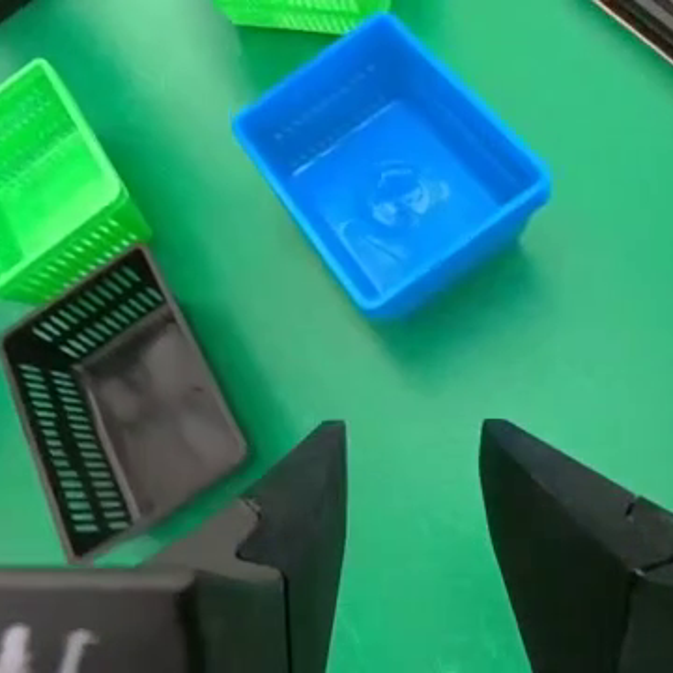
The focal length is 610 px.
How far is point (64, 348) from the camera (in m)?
0.39
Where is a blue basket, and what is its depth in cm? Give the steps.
Location: (412, 186)
Edge pixels: (306, 228), (481, 100)
Apparent size = √((481 - 306)² + (228 - 100)²) = 217 px
Physical size ≈ 12.8 cm
Distance = focal length · physical size / apparent size = 610 · 12.8 / 217 = 36.0 cm
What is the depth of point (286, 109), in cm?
35.9
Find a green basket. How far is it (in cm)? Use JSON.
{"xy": [42, 215], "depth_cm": 45.3}
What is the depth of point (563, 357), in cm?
33.2
